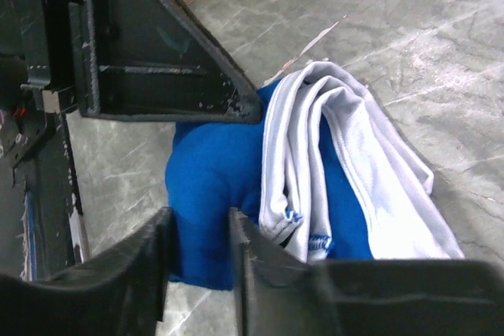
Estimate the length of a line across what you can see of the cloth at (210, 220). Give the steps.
Physical size ≈ 7.4 cm
Edges: (207, 287), (215, 123)
Apparent size = √((215 − 207)² + (287 − 123)²) = 164 px
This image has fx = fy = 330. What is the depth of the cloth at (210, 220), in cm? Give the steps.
Distance from the camera = focal length × physical size ÷ apparent size = 330 × 7.4 ÷ 164 = 14.9 cm
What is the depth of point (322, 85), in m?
0.136
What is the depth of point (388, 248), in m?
0.111
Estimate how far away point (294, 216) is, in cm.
12.1
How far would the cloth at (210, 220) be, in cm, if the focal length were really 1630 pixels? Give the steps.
Distance from the camera = focal length × physical size ÷ apparent size = 1630 × 7.4 ÷ 164 = 73.5 cm
